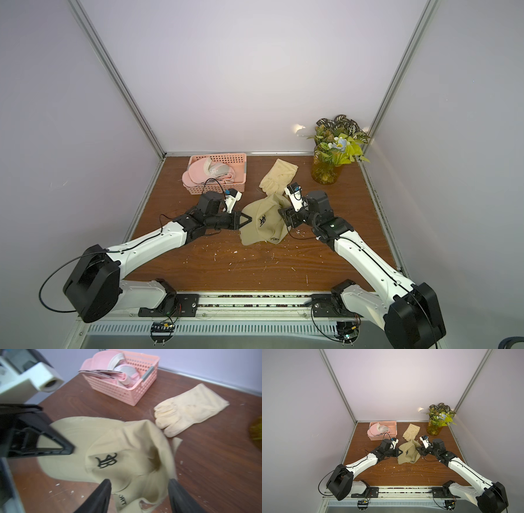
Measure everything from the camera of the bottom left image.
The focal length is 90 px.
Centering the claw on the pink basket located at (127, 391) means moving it 2.9 centimeters to the left and 6.0 centimeters up.
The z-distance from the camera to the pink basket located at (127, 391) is 32.5 centimeters.
